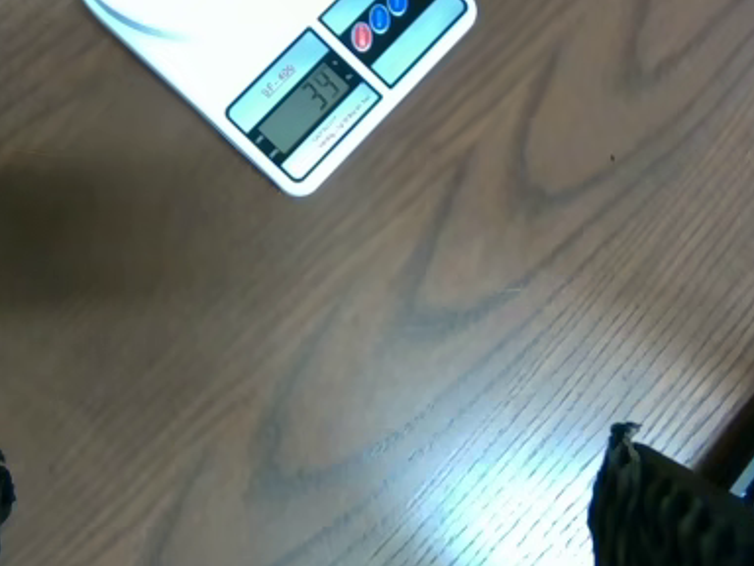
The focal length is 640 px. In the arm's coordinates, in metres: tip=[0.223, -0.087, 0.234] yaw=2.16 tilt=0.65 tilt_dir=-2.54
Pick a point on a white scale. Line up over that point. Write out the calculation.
White scale: pixel (293, 36)
Spot straight below the gripper: (305, 406)
Gap right in the picture ≈ -0.008 m
Gap up in the picture ≈ 0.194 m
Picture right, in the arm's axes = (cos(yaw), sin(yaw)) = (cos(2.16), sin(2.16)) = (-0.556, 0.831)
Picture up, in the arm's axes = (-sin(yaw), cos(yaw)) = (-0.831, -0.556)
Move = gap right × picture right + gap up × picture up = -0.008 × (-0.556, 0.831) + 0.194 × (-0.831, -0.556) = (-0.157, -0.115) m
Goal = tip + move = (0.223, -0.087) + (-0.157, -0.115) = (0.066, -0.202) m
Distance to move = √((-0.157)² + (-0.115)²) = 0.195 m
Lined up to begin with (within 0.02 m)? 0.195 ≥ 0.02, so no
